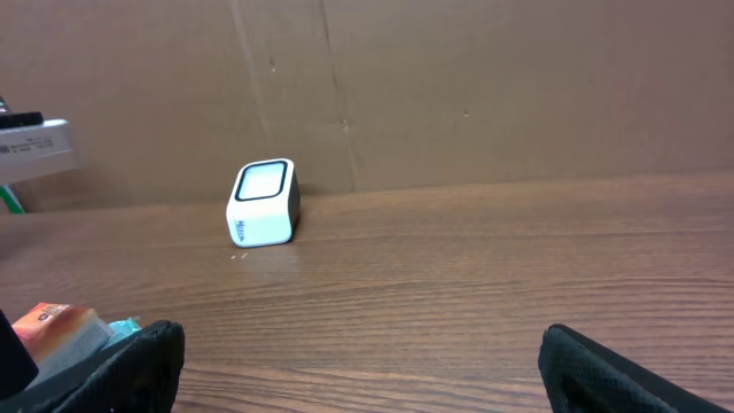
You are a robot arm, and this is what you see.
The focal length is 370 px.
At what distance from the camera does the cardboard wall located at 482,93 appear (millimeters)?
548 millimeters.
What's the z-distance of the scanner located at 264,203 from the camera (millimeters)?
512 millimeters.
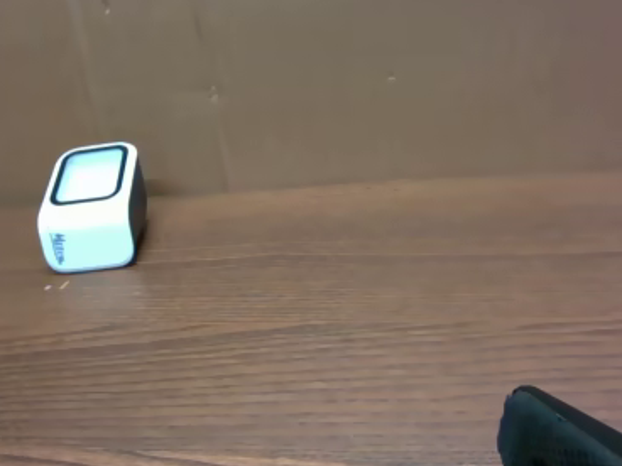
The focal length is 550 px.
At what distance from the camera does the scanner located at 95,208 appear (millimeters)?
490 millimeters.
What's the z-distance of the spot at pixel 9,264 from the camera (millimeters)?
538 millimeters.
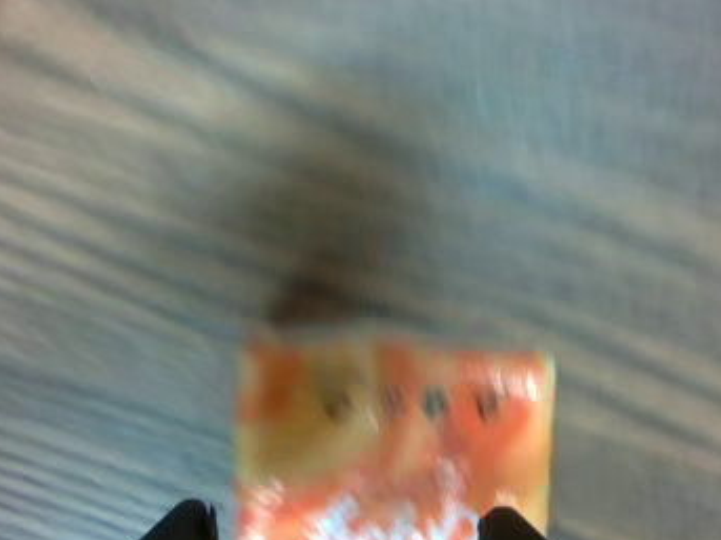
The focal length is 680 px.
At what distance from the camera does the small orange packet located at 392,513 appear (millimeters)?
110 millimeters.
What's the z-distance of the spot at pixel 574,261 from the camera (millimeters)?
133 millimeters.
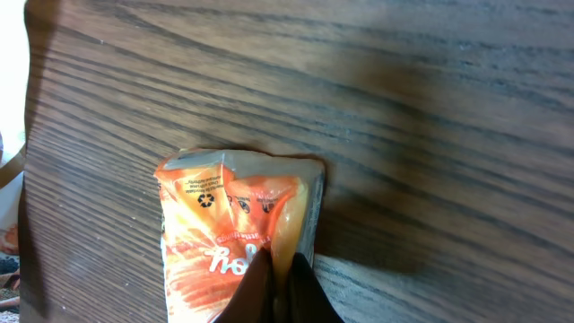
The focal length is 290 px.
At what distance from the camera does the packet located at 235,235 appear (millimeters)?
96 millimeters.
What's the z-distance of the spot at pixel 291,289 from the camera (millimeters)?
72 millimeters.
